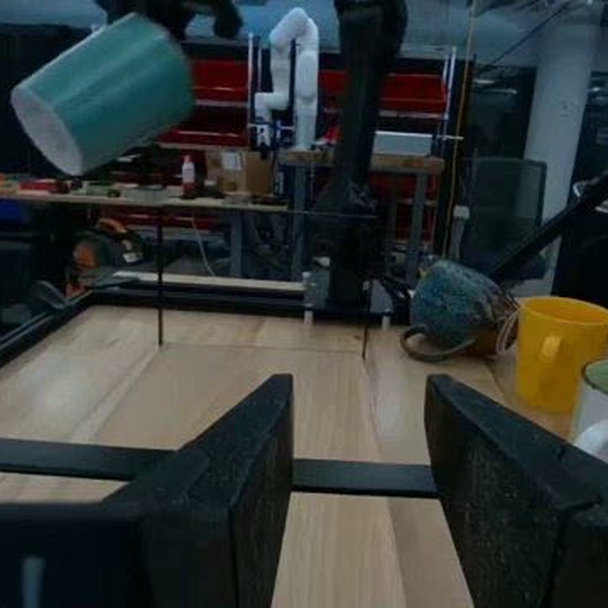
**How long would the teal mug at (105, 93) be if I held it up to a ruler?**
About 14.4 cm.

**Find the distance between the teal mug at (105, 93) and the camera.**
About 43.3 cm.

